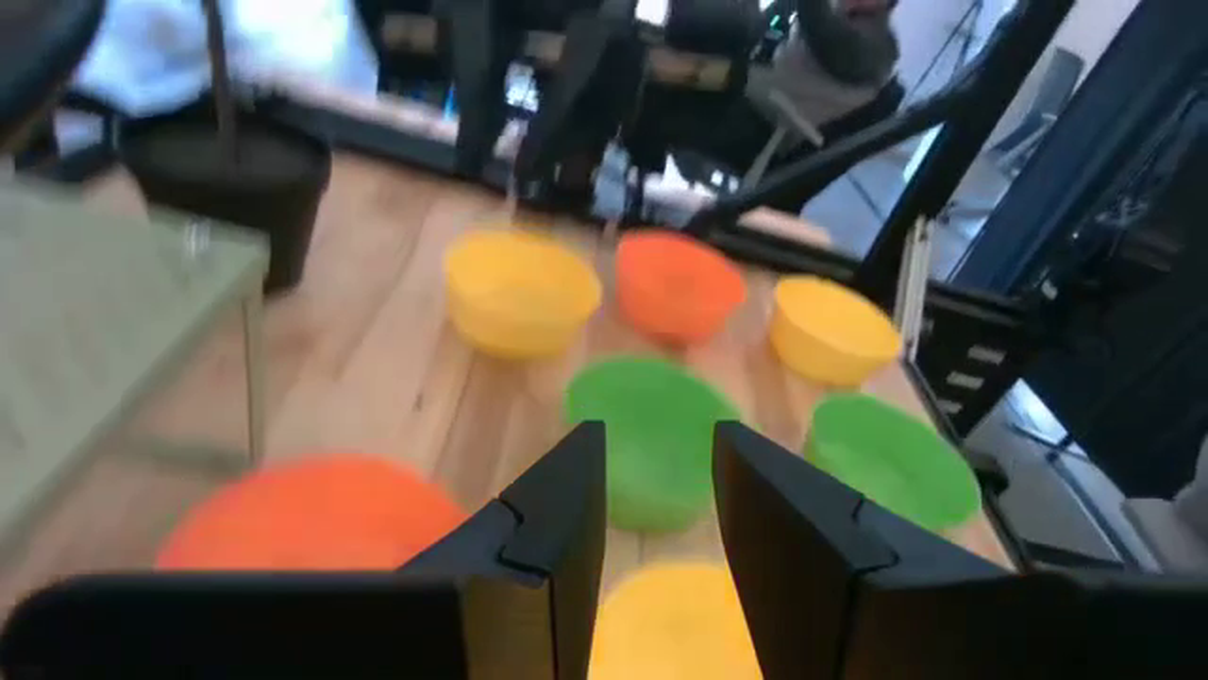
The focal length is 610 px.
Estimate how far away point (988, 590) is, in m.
0.04
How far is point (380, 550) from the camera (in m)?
0.28
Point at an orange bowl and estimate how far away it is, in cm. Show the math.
Location: (686, 308)
Endpoints: (617, 260), (727, 315)
Size in the image = √((727 − 617)² + (315 − 260)²) = 123 px
True size ≈ 10.9 cm
Depth = focal length × true size / size in the image = 610 × 10.9 / 123 = 54.1 cm
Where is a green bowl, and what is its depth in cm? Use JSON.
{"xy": [661, 408], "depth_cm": 42.5}
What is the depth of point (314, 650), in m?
0.04
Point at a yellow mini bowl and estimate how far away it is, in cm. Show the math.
Location: (521, 284)
Endpoints: (448, 294), (601, 294)
Size in the image = 601 − 448 = 153 px
True size ≈ 11.5 cm
Depth = focal length × true size / size in the image = 610 × 11.5 / 153 = 45.8 cm
